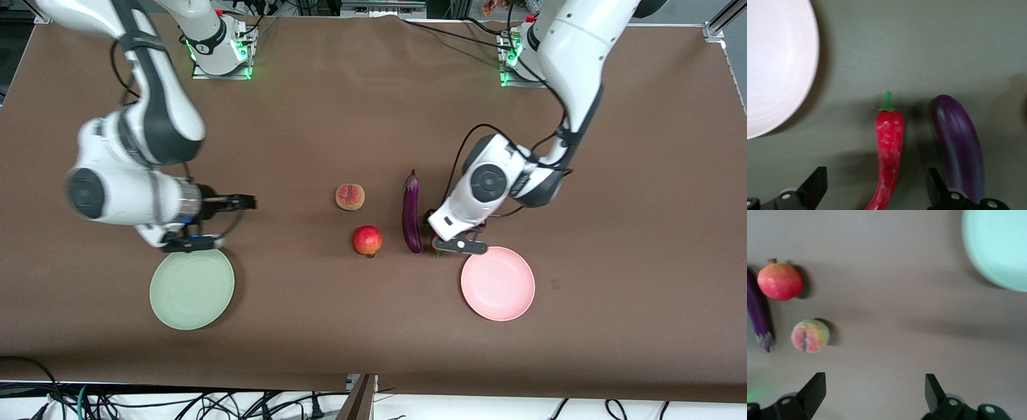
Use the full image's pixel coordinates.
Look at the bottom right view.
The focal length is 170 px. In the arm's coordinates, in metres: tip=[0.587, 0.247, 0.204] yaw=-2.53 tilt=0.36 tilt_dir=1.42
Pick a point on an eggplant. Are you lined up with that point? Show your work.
Eggplant: pixel (759, 315)
Where the gripper would land: (907, 308)
Gap right in the image ≈ -0.372 m
Gap up in the image ≈ -0.039 m
Image right, in the arm's axes = (cos(yaw), sin(yaw)) = (cos(-2.53), sin(-2.53)) = (-0.819, -0.574)
Image up, in the arm's axes = (-sin(yaw), cos(yaw)) = (0.574, -0.819)
Move = gap right × image right + gap up × image up = -0.372 × (-0.819, -0.574) + (-0.039) × (0.574, -0.819) = (0.282, 0.245) m
Goal = tip + move = (0.587, 0.247) + (0.282, 0.245) = (0.869, 0.492) m
Distance to move = √(0.282² + 0.245²) = 0.374 m
Lined up (within 0.02 m)? 0.374 ≥ 0.02, so no
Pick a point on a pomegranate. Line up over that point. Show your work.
Pomegranate: pixel (780, 281)
Where the gripper would land: (907, 308)
Gap right in the image ≈ -0.244 m
Gap up in the image ≈ 0.058 m
Image right, in the arm's axes = (cos(yaw), sin(yaw)) = (cos(-2.53), sin(-2.53)) = (-0.819, -0.574)
Image up, in the arm's axes = (-sin(yaw), cos(yaw)) = (0.574, -0.819)
Move = gap right × image right + gap up × image up = -0.244 × (-0.819, -0.574) + 0.058 × (0.574, -0.819) = (0.233, 0.093) m
Goal = tip + move = (0.587, 0.247) + (0.233, 0.093) = (0.820, 0.340) m
Distance to move = √(0.233² + 0.093²) = 0.251 m
Already lined up (within 0.02 m)? 0.251 ≥ 0.02, so no
